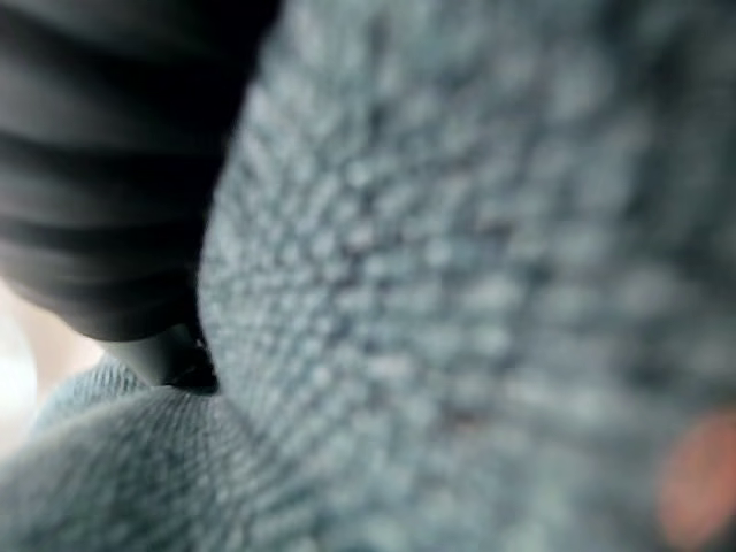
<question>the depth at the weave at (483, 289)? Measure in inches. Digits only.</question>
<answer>2.4</answer>
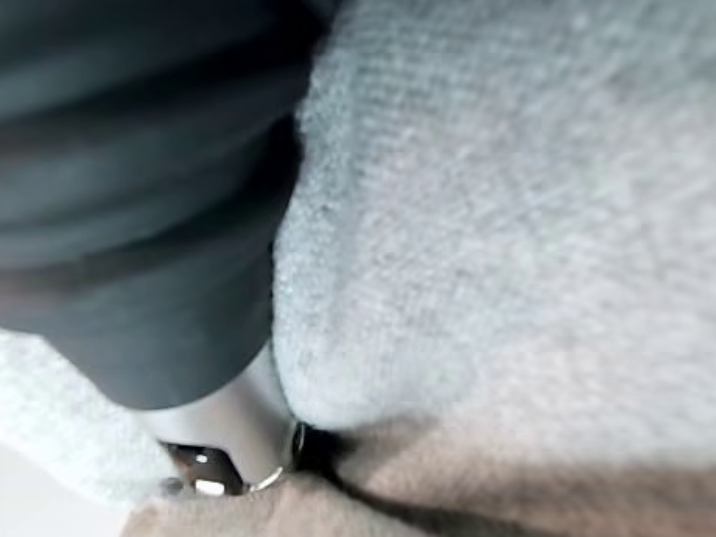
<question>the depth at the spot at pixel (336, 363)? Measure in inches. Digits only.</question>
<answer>2.9</answer>
